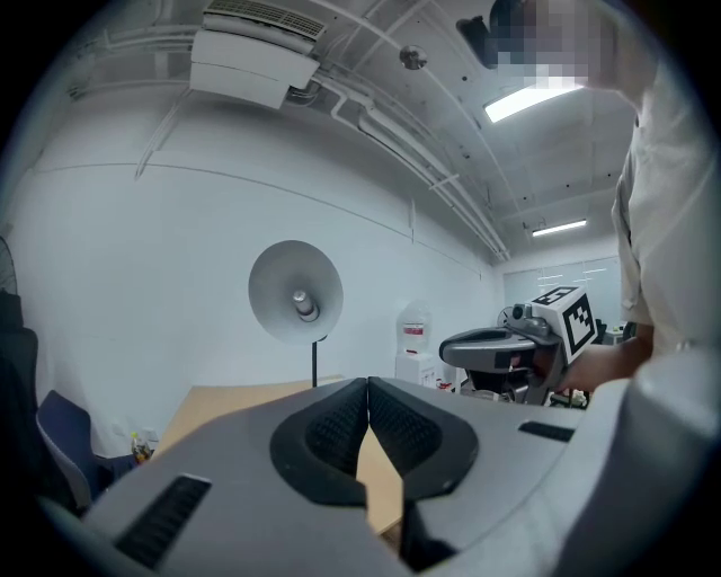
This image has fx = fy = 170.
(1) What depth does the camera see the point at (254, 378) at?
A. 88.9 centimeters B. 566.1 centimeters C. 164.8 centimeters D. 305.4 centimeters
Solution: A.
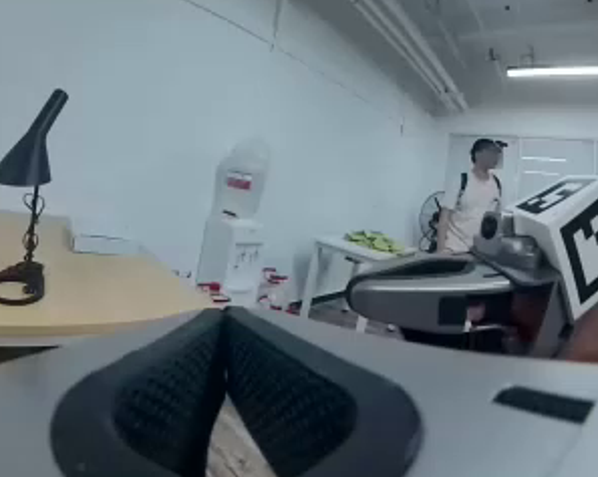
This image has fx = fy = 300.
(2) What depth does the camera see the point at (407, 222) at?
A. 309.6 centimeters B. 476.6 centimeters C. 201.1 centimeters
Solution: B.
